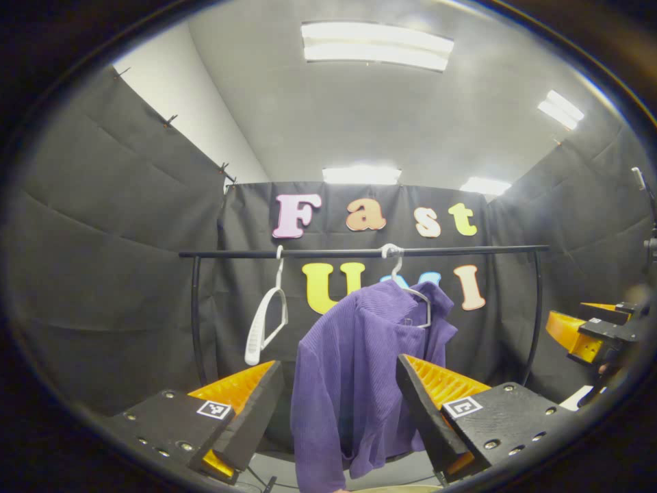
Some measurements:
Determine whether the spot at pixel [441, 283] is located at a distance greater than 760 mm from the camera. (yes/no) Yes
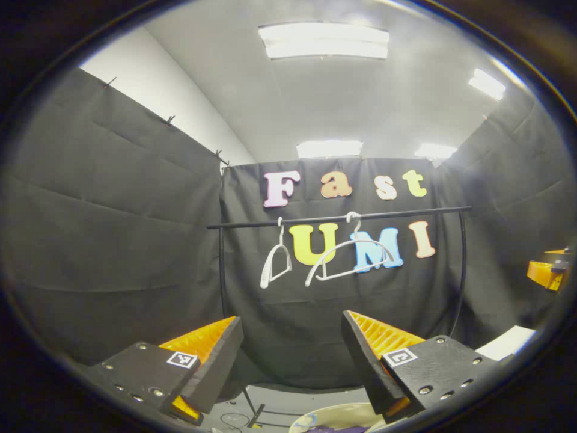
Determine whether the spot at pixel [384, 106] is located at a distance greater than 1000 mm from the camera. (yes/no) Yes
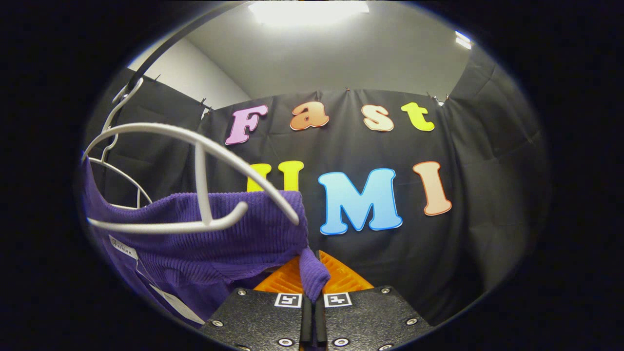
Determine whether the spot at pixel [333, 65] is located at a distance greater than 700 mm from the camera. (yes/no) Yes
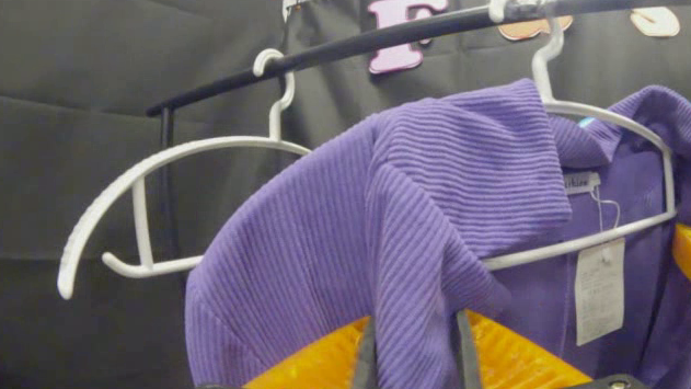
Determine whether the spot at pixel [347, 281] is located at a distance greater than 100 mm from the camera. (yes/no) Yes
